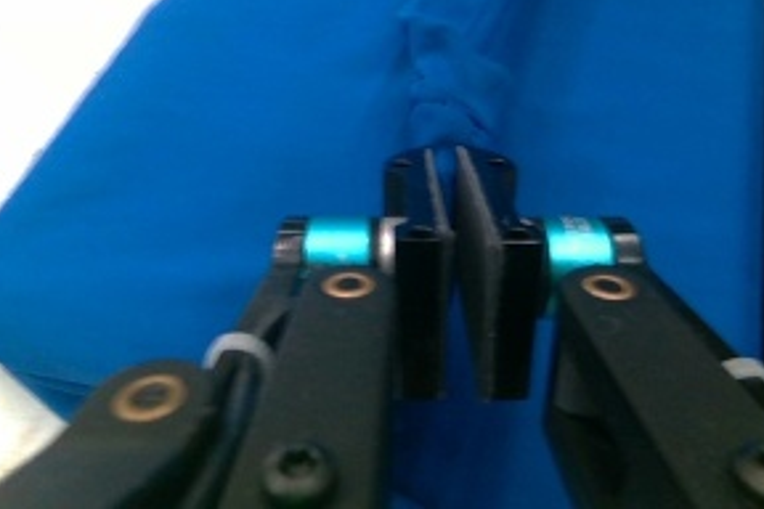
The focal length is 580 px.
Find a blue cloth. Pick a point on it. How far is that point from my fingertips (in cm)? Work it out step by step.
Where the fingertips would meet: pixel (444, 201), depth ≈ 11.2 cm
Blue cloth: pixel (510, 11), depth ≈ 16.5 cm
Forward = object depth - fingertip depth = 16.5 - 11.2 = 5.3 cm
Right of the fingertips ≈ 2.4 cm
Down from the fingertips ≈ -5.3 cm
Straight-line distance = √(forward² + right² + down²) = √(5.3² + 2.4² + (-5.3)²) = 7.9 cm
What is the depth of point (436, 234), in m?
0.08
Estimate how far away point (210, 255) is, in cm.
12.4
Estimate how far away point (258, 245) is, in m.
0.12
